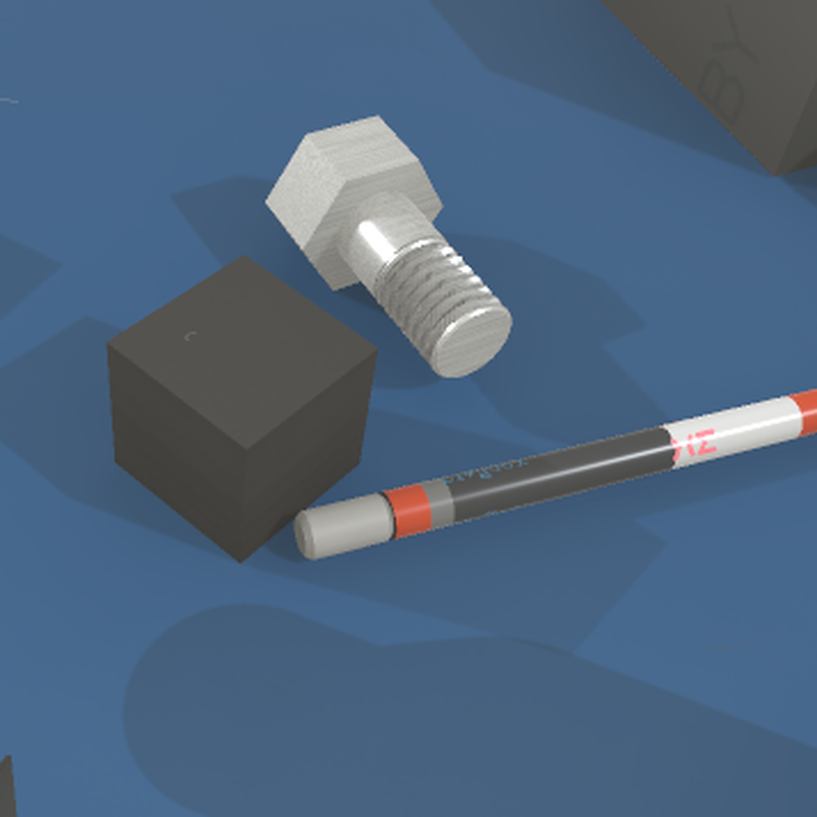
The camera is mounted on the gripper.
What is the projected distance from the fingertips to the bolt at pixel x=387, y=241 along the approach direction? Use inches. I'd say 3.1in.
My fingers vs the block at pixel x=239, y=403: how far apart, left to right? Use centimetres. It's 2.7cm to the left.
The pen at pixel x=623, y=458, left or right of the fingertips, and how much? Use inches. About 1.2in to the right.
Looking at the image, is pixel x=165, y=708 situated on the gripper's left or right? Left.
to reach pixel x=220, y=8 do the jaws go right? No.
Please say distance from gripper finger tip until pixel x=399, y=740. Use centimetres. Something like 3.0cm.
